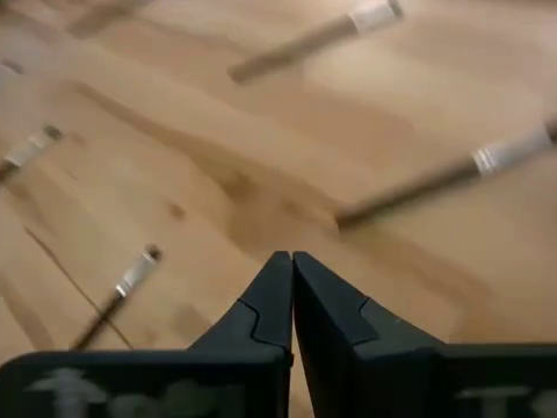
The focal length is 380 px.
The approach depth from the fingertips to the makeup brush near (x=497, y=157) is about 0.11 meters.
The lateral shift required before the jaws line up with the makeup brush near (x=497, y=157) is 0.12 meters to the right.
